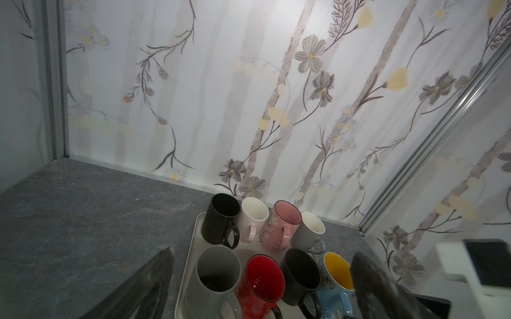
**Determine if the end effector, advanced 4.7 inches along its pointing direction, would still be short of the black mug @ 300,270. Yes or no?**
yes

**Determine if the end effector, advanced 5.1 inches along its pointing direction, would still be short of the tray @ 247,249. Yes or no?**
yes

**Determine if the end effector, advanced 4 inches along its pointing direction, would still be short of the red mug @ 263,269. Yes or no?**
yes

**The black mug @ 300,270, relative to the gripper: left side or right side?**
right

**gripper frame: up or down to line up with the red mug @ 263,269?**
down

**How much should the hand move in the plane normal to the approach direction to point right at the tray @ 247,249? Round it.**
3 centimeters left, 35 centimeters down

